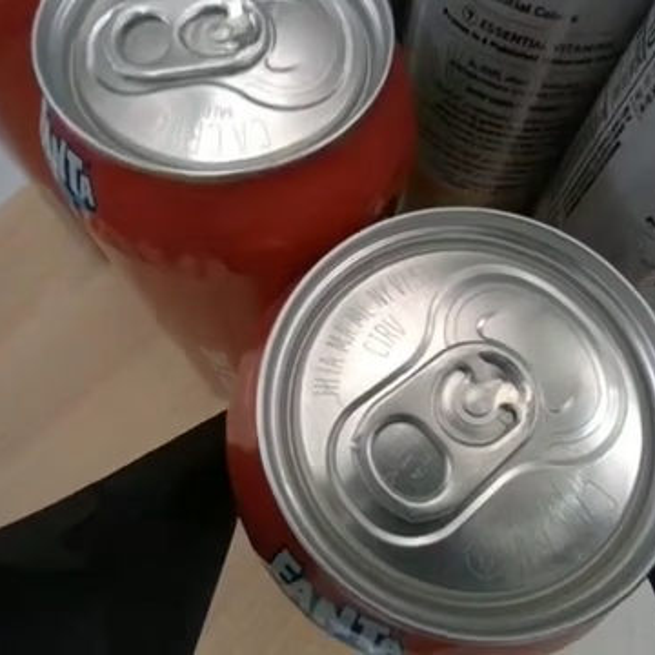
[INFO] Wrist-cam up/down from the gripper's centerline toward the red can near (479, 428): up
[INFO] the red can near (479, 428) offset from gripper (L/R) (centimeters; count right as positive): +0.4
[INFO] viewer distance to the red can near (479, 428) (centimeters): 7.4
